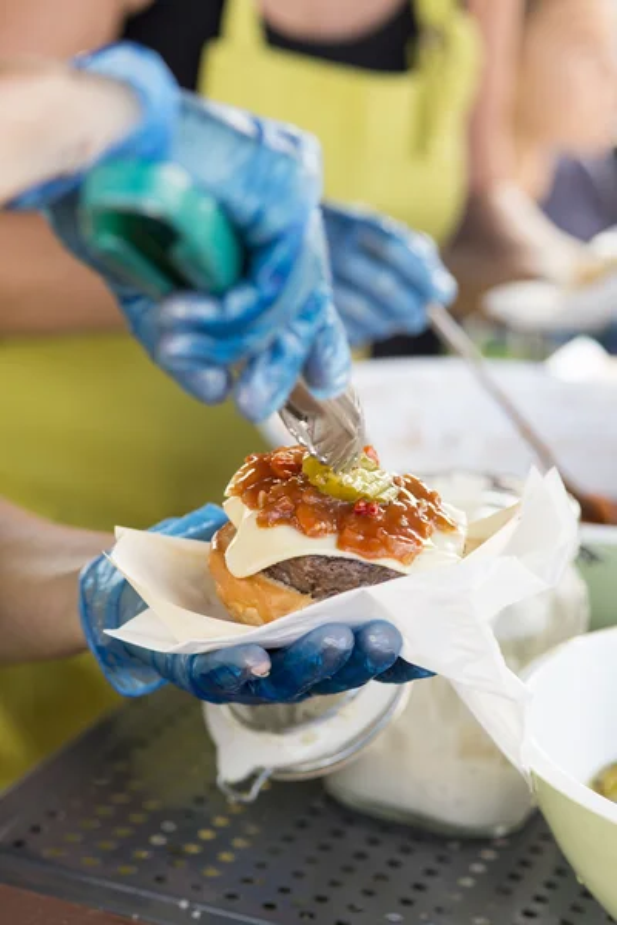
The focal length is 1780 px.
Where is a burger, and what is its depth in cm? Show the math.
Pixel: (324, 531)
Edges: (210, 549), (460, 512)
Size in the image = sqrt((460 - 210)^2 + (549 - 512)^2) = 253 px
Actual size ≈ 10.5 cm
Depth = focal length * actual size / size in the image = 1780 * 10.5 / 253 = 73.9 cm
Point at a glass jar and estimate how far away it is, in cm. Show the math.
Pixel: (443, 728)
Edges: (418, 824), (517, 484)
Size in the image = sqrt((517 - 418)^2 + (824 - 484)^2) = 354 px
Actual size ≈ 15.9 cm
Depth = focal length * actual size / size in the image = 1780 * 15.9 / 354 = 79.9 cm
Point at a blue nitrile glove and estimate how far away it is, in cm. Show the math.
Pixel: (266, 228)
Edges: (136, 47), (287, 392)
Size in the image = sqrt((287 - 136)^2 + (392 - 47)^2) = 377 px
Actual size ≈ 16.7 cm
Depth = focal length * actual size / size in the image = 1780 * 16.7 / 377 = 78.8 cm
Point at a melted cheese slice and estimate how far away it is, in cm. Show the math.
Pixel: (298, 544)
Edges: (230, 544), (461, 548)
Size in the image = sqrt((461 - 230)^2 + (548 - 544)^2) = 231 px
Actual size ≈ 9.6 cm
Depth = focal length * actual size / size in the image = 1780 * 9.6 / 231 = 74.0 cm
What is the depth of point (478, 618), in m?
0.688
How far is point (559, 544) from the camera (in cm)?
75.0
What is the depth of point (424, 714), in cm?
80.1
